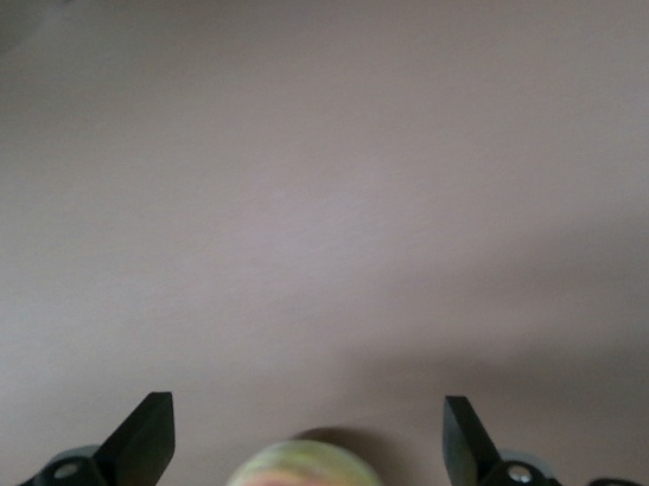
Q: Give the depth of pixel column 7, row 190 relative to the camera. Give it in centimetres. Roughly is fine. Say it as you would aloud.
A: Thirty-two centimetres
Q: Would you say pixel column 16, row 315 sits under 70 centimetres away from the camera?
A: Yes
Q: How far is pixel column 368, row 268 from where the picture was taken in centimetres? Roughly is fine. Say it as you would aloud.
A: Twenty-five centimetres
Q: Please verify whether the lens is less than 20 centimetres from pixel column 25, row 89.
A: No
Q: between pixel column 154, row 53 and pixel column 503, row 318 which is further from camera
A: Pixel column 154, row 53
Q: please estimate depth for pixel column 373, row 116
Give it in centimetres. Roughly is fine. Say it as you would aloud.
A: Twenty-five centimetres
